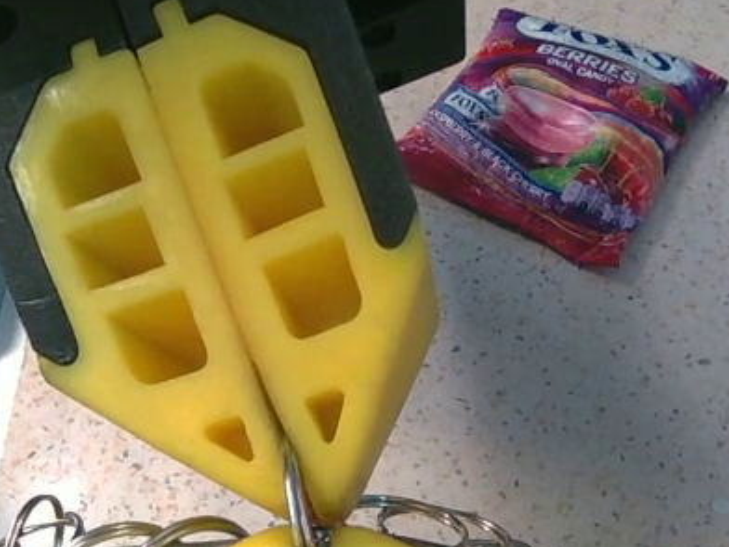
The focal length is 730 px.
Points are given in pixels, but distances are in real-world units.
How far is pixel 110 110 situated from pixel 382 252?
0.04 metres

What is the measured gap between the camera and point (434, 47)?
0.446 feet

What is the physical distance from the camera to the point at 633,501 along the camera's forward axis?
28.0 cm

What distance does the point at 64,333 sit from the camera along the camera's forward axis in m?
0.09

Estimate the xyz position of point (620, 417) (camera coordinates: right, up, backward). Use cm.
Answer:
(10.4, -5.9, -30.2)

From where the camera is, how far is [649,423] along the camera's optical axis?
300mm

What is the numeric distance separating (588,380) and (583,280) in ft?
0.18

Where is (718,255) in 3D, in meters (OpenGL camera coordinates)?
(0.167, 0.008, -0.355)

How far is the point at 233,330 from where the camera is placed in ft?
0.29

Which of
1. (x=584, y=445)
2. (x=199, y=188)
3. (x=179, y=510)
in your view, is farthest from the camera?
(x=584, y=445)

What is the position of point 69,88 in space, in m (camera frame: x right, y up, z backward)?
(-0.037, 0.023, -0.089)

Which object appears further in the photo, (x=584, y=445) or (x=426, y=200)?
(x=426, y=200)

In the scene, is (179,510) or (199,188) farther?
(179,510)

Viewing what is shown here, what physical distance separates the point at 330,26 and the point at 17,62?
0.133ft

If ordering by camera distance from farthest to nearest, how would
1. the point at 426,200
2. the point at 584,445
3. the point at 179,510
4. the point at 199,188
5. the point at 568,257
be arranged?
the point at 426,200 → the point at 568,257 → the point at 584,445 → the point at 179,510 → the point at 199,188

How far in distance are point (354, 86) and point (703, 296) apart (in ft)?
0.97

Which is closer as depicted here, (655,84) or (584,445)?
(584,445)

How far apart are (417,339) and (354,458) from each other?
1.7cm

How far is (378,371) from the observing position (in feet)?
0.29

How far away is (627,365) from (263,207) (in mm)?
261

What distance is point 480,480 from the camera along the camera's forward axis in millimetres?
282

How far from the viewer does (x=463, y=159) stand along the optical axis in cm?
36.1

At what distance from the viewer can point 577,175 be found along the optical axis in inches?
13.87
